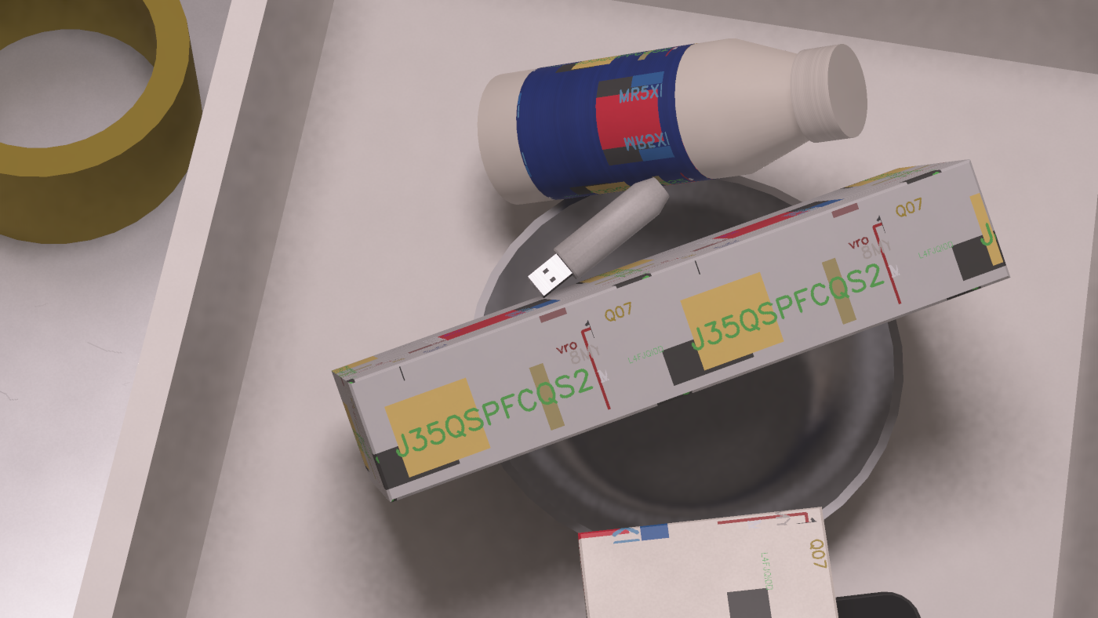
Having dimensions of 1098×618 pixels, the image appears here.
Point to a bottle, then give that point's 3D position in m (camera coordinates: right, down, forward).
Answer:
(663,117), at (0.036, -0.061, 0.985)

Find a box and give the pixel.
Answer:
(669,325)

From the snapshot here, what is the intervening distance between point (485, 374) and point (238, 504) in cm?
15.2

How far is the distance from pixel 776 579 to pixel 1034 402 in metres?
0.165

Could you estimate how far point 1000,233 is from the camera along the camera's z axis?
1068mm

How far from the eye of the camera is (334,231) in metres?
1.066

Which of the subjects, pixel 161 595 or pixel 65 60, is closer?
pixel 161 595

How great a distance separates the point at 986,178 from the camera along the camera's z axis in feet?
3.536

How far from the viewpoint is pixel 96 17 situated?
3.590 feet

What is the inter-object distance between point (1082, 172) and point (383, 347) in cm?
25.3

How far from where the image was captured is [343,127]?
1084 mm

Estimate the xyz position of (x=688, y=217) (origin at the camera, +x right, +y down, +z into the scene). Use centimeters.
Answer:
(4.7, -3.1, 104.7)

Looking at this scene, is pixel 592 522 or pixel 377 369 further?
pixel 592 522

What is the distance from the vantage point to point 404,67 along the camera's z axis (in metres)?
1.095

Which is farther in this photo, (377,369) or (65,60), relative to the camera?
(65,60)

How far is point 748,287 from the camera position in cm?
91.1

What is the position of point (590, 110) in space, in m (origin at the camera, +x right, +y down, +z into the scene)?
(0.013, -0.064, 0.998)

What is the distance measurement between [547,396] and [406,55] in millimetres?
231

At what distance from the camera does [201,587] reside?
1006mm
